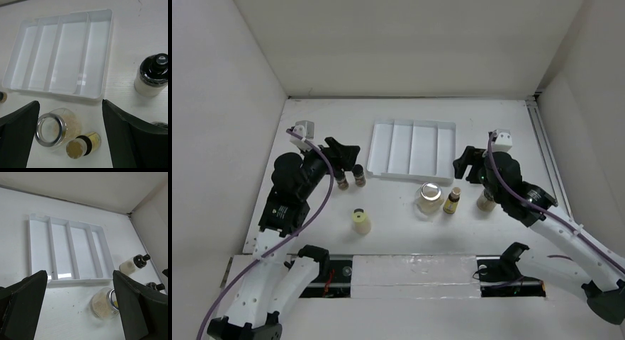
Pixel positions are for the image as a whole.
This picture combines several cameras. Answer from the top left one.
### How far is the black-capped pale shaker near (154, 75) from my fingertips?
My estimate: 180mm.

